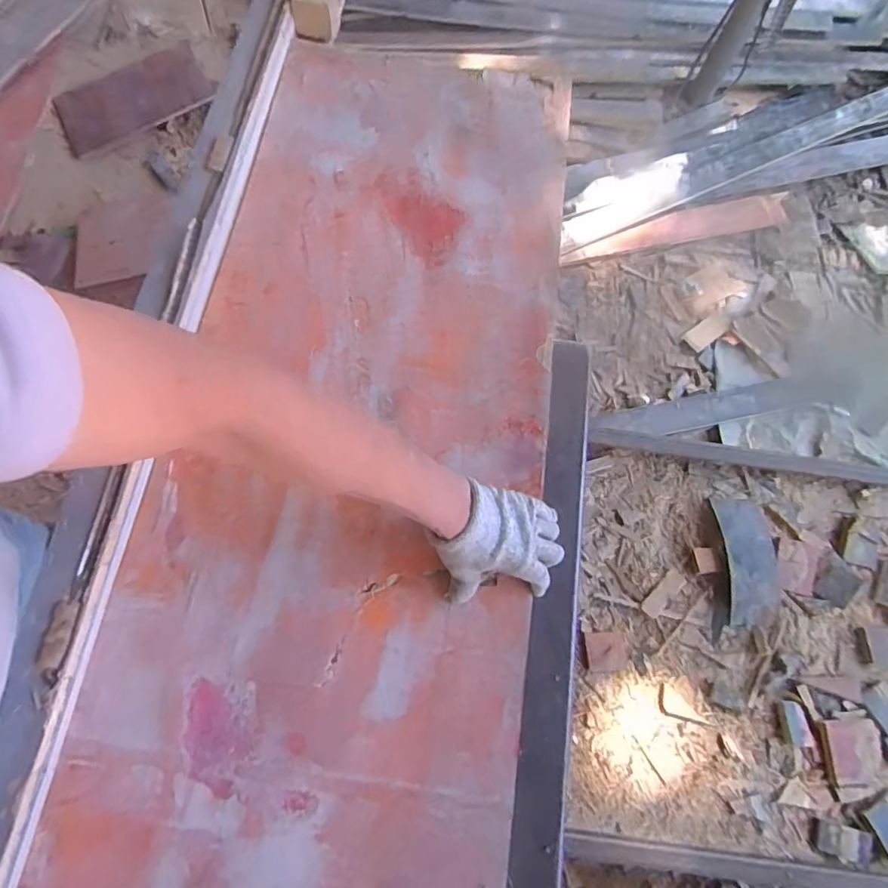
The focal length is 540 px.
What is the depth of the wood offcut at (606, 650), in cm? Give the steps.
Endpoints: (585, 653), (628, 653)
Real size ≈ 5.3 cm
Size in the image = 628 − 585 = 43 px
Depth = focal length × real size ÷ size in the image = 540 × 5.3 ÷ 43 = 66.6 cm
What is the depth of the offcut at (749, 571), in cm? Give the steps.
Endpoints: (737, 498), (757, 625)
Real size ≈ 16.2 cm
Size in the image = √((757 − 737)² + (625 − 498)²) = 129 px
Depth = focal length × real size ÷ size in the image = 540 × 16.2 ÷ 129 = 67.8 cm
